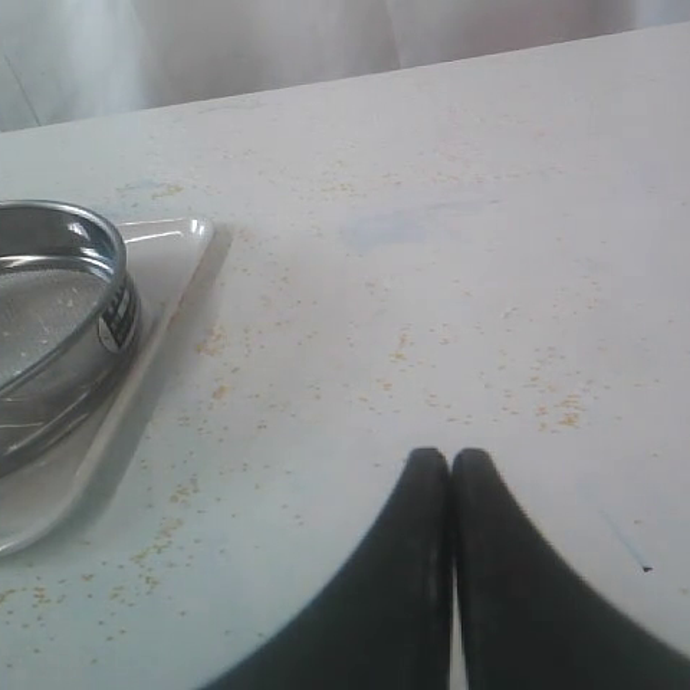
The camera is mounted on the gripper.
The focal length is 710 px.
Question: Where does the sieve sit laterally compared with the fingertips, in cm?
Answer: left: 22.5 cm

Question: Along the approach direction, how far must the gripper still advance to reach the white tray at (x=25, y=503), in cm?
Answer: 17.6 cm

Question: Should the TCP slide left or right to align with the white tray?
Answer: left

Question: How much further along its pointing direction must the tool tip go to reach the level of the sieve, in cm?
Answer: 30.7 cm

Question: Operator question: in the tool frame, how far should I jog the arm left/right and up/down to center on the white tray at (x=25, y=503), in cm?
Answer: left: 18.6 cm; down: 11.9 cm

